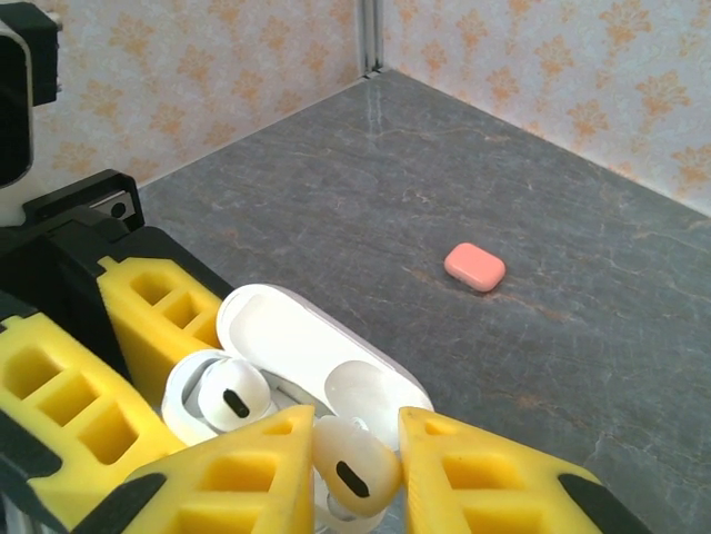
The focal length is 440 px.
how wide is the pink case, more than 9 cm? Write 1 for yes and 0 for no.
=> 0
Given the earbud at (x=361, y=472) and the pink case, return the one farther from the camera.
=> the pink case
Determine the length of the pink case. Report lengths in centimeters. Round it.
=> 6 cm
